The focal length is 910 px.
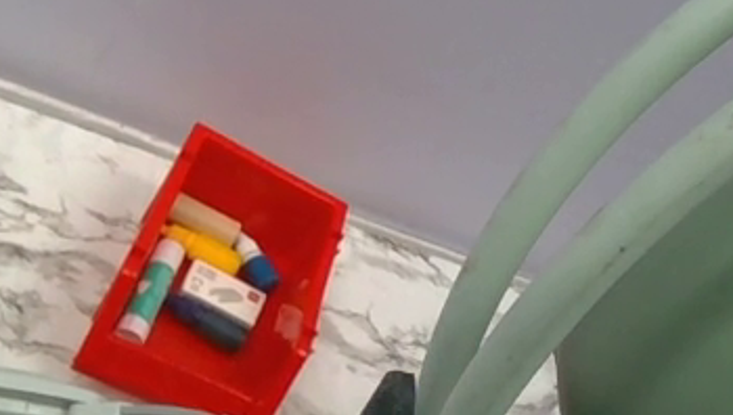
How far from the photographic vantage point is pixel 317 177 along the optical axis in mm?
757

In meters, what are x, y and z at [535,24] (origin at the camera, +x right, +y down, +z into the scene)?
(0.119, -0.127, 0.632)

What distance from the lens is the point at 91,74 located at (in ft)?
2.239

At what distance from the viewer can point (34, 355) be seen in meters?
0.571

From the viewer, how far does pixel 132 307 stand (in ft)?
1.971

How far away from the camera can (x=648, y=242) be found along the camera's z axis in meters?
0.085

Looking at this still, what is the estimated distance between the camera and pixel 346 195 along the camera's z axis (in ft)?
2.541

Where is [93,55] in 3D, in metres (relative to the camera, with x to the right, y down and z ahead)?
(-0.186, -0.104, 0.669)

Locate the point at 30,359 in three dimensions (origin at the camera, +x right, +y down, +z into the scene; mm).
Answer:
(-199, 93, 567)

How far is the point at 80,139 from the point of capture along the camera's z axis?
688 mm

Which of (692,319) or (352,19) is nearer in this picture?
(692,319)

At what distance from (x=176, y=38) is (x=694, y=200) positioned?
1.982 feet

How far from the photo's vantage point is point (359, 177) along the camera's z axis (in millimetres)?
755

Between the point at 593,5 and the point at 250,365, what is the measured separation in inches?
13.32

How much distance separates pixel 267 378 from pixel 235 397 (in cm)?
2.8

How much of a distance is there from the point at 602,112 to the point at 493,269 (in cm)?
2.1

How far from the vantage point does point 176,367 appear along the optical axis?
0.556 m

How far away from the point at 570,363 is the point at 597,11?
1.786 feet
